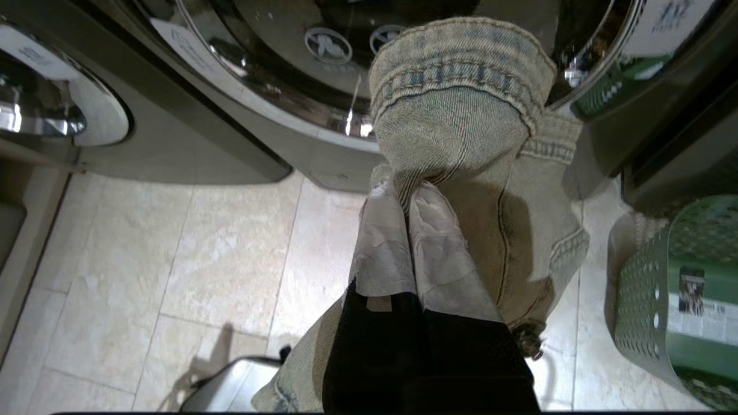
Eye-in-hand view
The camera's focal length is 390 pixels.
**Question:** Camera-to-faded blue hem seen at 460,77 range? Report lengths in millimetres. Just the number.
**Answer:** 137

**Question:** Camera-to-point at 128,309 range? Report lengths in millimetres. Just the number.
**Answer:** 1067

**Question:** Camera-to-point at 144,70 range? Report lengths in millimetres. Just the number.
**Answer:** 577

